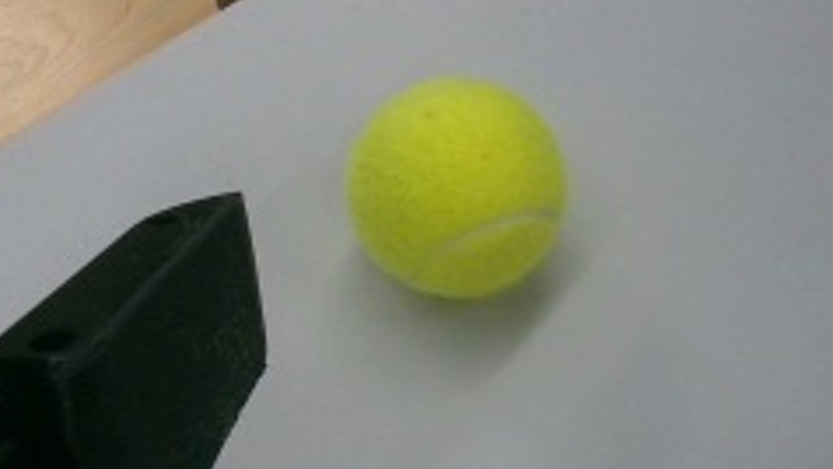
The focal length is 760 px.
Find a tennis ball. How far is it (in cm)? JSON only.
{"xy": [456, 169], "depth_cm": 20.4}
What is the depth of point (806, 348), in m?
0.256
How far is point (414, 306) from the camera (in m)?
0.248
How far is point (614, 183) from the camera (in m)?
0.282
